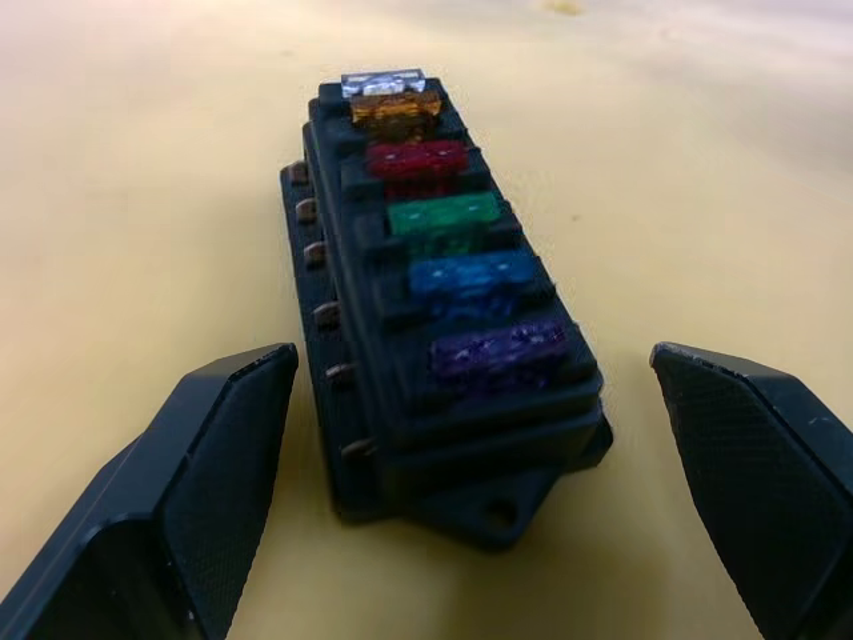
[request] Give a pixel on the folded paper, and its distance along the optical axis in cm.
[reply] I'd need a view that shows the folded paper, and this one doesn't.
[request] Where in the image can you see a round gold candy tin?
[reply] I can't see the round gold candy tin here.
